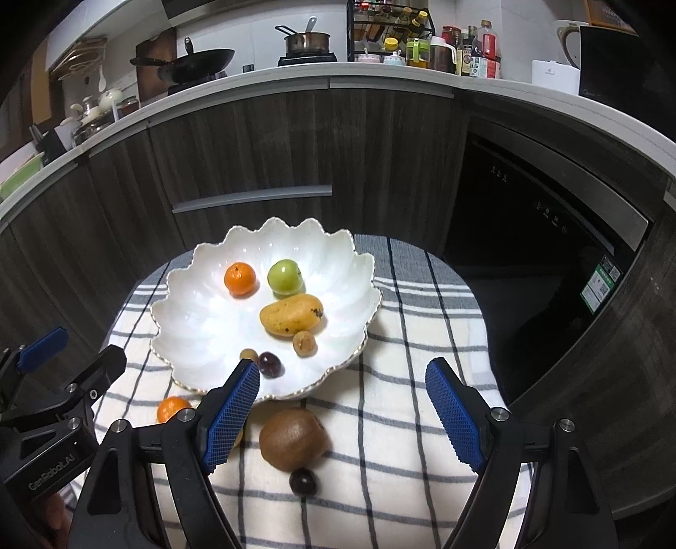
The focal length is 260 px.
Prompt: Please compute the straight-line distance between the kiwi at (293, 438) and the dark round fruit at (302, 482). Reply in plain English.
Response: The real-world distance between the kiwi at (293, 438) and the dark round fruit at (302, 482) is approximately 44 millimetres.

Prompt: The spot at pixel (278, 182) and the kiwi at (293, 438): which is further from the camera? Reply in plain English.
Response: Of the spot at pixel (278, 182) and the kiwi at (293, 438), the one sitting further away is the spot at pixel (278, 182).

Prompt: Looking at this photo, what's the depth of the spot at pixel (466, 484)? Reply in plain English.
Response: The spot at pixel (466, 484) has a depth from the camera of 180 millimetres.

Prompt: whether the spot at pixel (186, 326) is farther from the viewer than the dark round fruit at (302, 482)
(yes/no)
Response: yes

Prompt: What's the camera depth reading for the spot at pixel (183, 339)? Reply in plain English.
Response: Measured from the camera, the spot at pixel (183, 339) is 281 millimetres away.

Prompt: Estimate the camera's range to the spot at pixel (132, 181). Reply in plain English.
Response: The estimated depth of the spot at pixel (132, 181) from the camera is 656 millimetres.

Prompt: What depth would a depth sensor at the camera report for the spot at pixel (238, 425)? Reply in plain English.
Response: The image puts the spot at pixel (238, 425) at a depth of 86 millimetres.

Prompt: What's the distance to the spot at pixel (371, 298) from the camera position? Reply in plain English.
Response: Relative to the camera, the spot at pixel (371, 298) sits at a depth of 283 millimetres.

